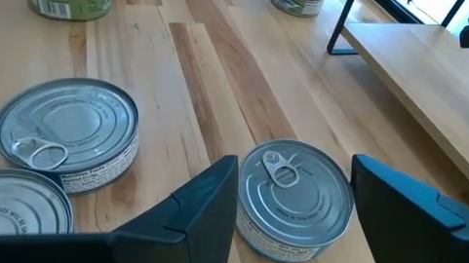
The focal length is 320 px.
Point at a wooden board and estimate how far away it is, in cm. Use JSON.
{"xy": [452, 92], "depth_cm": 35.3}
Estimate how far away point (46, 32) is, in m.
0.316
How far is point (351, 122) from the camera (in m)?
0.341
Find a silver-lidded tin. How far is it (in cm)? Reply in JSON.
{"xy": [296, 204], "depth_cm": 21.7}
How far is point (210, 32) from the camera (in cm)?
39.2
